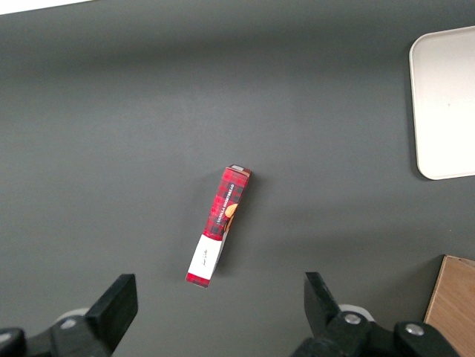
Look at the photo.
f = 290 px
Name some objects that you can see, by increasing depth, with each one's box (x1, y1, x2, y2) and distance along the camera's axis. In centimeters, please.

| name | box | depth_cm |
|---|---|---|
| red plaid box | [186, 165, 251, 288] | 48.5 |
| brown wooden block | [425, 256, 475, 357] | 52.1 |
| white plastic tray | [410, 26, 475, 179] | 52.5 |

